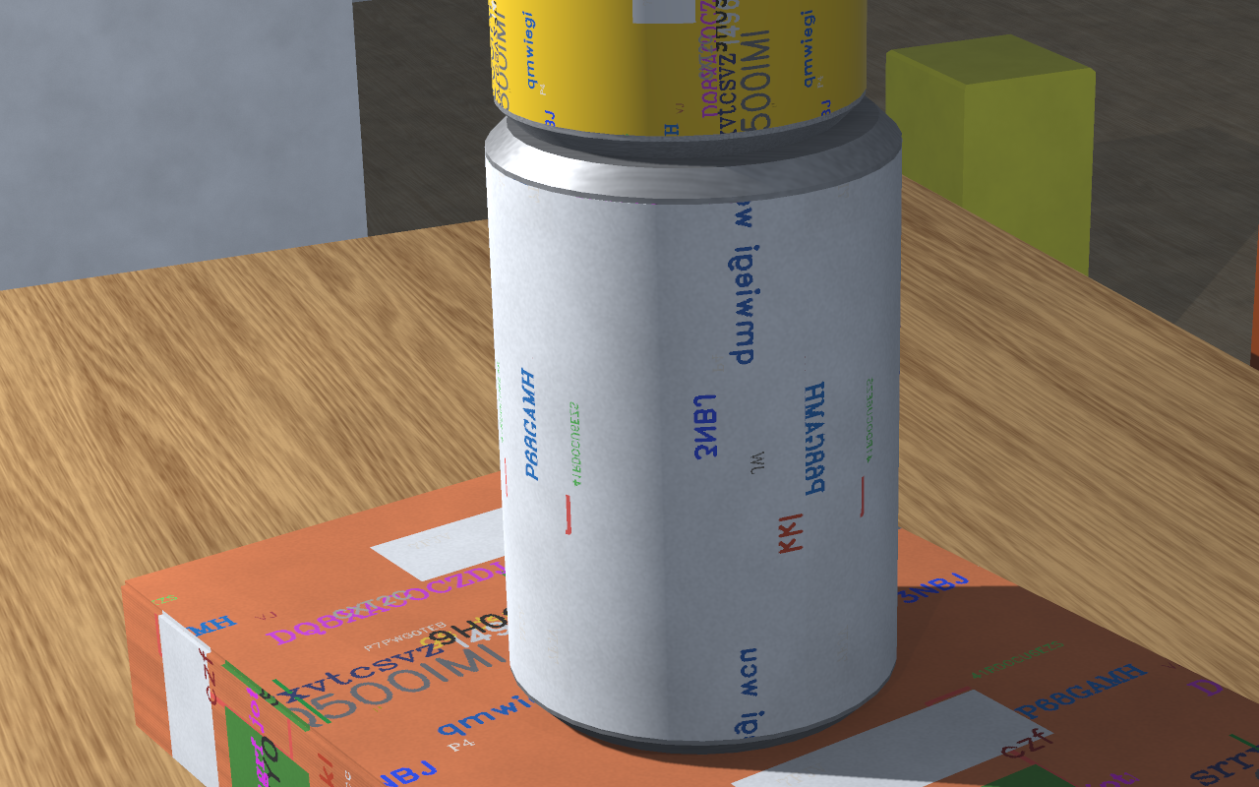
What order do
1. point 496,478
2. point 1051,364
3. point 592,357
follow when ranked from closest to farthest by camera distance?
point 592,357 → point 496,478 → point 1051,364

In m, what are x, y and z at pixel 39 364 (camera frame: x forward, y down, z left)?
(0.774, -0.008, 0.172)

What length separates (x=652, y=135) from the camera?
17.31 inches

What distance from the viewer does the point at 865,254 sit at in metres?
0.455

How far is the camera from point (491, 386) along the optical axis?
2.454 ft

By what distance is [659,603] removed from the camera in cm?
46.5

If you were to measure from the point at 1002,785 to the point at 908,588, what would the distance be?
8.1 centimetres

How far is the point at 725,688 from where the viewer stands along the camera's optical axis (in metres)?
0.470

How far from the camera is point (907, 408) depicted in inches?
28.48

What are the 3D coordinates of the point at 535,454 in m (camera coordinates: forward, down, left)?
(0.469, 0.011, 0.017)

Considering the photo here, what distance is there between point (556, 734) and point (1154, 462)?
0.820 ft

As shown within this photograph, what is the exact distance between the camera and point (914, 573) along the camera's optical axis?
1.798ft

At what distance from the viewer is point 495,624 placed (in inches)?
20.91

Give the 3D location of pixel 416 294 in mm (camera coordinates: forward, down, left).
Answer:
(823, -31, 66)

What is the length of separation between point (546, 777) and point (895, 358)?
0.097 meters

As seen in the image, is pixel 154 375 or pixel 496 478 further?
pixel 154 375

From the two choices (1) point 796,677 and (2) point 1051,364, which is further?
(2) point 1051,364

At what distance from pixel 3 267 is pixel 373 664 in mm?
1562

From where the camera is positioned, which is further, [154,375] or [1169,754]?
[154,375]

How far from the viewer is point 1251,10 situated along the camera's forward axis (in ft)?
14.582

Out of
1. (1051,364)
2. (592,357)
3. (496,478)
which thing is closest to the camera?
(592,357)

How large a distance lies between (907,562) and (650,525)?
0.108m

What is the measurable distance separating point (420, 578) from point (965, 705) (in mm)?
122
